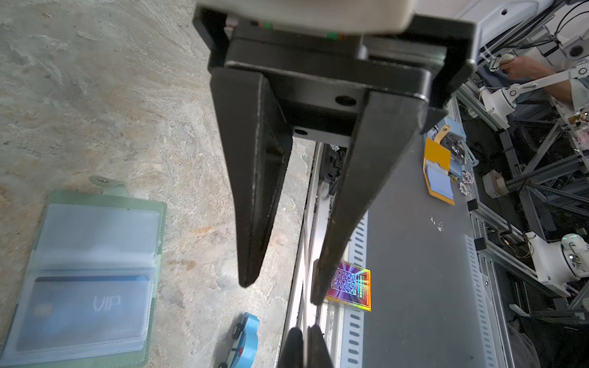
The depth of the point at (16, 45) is 31.0 cm.
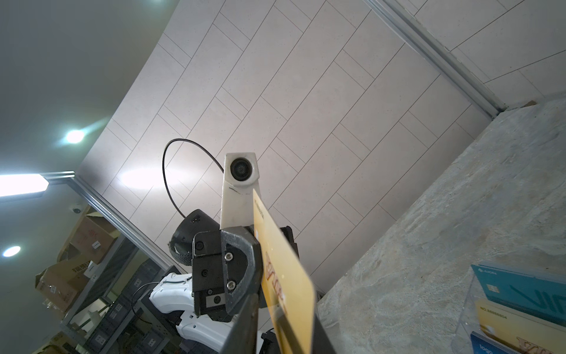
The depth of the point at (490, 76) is 50.9 cm.
